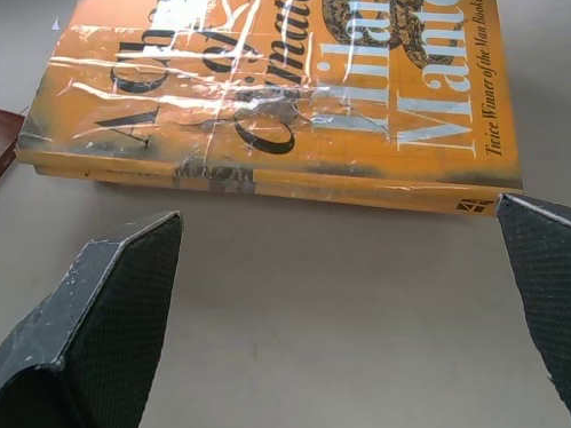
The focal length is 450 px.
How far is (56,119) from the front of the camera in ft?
0.69

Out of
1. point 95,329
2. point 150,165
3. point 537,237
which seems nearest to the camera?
point 95,329

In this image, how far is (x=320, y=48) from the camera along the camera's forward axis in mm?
226

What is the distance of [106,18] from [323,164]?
14.4 centimetres

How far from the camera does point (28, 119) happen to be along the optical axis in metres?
0.21

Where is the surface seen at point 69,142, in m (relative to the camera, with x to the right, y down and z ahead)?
(-0.098, -0.033, 0.207)

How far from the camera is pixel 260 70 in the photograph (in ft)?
0.72

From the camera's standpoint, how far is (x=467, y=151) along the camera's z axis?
20.0 cm

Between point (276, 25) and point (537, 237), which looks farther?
point (276, 25)

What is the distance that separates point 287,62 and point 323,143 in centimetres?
5.0

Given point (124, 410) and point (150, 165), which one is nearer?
point (124, 410)

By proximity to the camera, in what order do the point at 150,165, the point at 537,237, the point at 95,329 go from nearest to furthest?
the point at 95,329 → the point at 537,237 → the point at 150,165

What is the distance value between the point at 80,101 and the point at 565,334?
0.706 feet

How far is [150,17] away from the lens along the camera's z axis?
0.24 meters

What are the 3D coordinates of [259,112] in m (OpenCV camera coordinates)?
(-0.012, -0.048, 0.210)

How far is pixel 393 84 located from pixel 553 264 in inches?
6.08

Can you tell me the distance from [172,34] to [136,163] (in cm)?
7.6

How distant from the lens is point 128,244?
76mm

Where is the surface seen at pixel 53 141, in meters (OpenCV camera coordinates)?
(-0.106, -0.033, 0.207)

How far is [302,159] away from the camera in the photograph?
200mm

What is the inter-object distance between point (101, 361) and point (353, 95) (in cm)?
17.8

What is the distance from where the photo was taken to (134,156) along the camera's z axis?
0.20 metres

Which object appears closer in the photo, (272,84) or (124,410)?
(124,410)
